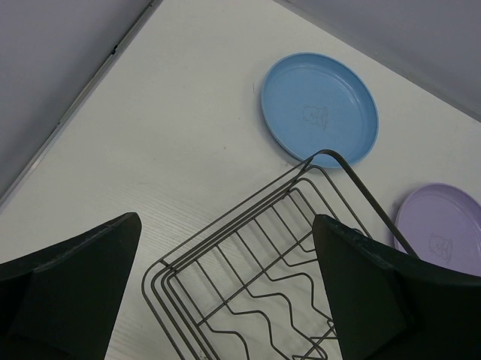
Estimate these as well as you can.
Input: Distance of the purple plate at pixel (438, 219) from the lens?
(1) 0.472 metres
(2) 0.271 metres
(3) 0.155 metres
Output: 1
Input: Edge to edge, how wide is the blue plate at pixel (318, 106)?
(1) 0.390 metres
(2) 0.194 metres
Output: 2
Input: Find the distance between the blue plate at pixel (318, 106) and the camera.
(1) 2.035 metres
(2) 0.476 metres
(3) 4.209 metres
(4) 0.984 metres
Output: 2
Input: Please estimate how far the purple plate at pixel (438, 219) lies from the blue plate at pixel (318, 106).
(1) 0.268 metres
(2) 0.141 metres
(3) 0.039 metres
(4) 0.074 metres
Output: 1
